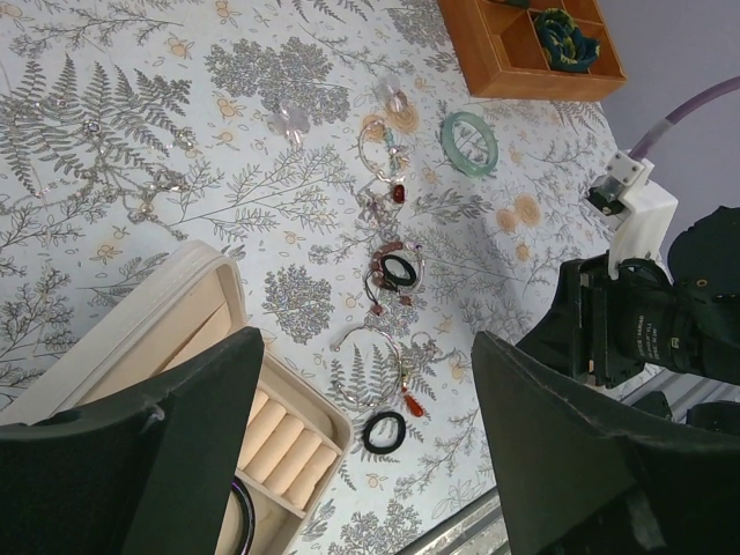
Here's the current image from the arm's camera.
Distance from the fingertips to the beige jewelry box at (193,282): 98mm.
